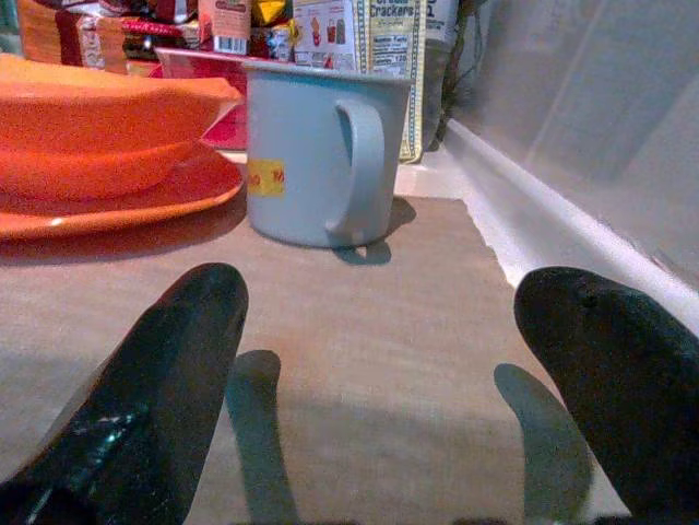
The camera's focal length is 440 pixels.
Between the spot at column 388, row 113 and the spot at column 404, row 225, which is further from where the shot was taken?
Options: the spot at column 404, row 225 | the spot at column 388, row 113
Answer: the spot at column 404, row 225
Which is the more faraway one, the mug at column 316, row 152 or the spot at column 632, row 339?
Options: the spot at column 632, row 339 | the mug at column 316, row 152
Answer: the mug at column 316, row 152
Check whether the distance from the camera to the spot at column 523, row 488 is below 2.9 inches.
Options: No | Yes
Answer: No
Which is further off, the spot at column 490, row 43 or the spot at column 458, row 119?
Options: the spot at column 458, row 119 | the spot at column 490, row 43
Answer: the spot at column 458, row 119
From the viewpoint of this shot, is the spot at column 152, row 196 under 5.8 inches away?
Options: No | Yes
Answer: No
